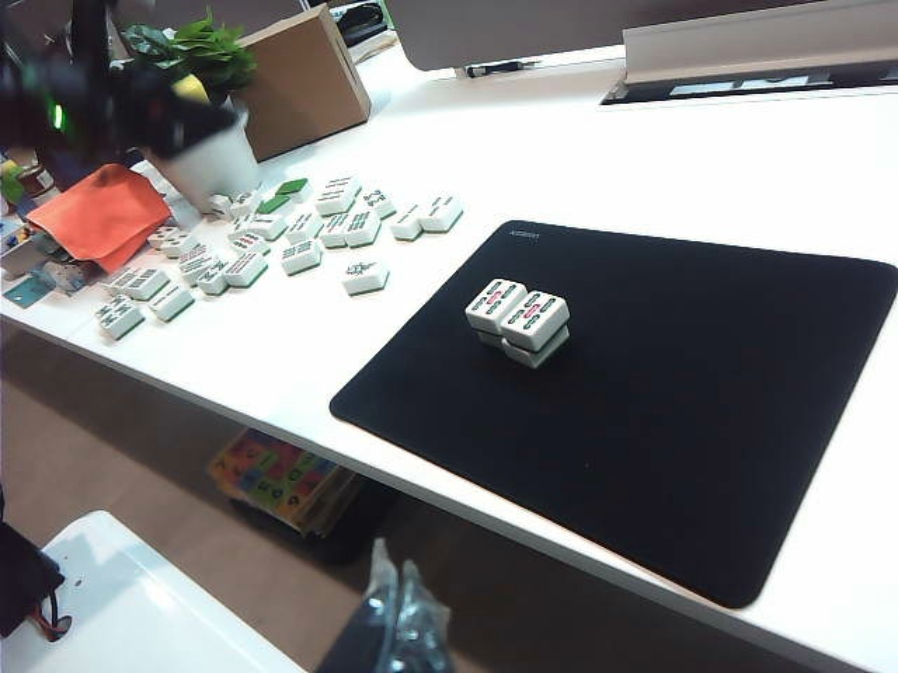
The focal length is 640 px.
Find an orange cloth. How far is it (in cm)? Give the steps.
Pixel: (104, 218)
Opposite edges: (66, 249), (139, 176)
Size in the image = sqrt((139 - 66)^2 + (249 - 176)^2) = 103 px
Physical size ≈ 15.1 cm
Depth = focal length * physical size / size in the image = 640 * 15.1 / 103 = 93.8 cm
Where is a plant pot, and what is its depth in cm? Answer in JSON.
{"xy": [219, 164], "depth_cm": 93.4}
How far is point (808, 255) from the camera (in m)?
0.492
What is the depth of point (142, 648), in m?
0.440
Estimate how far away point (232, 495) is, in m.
1.353
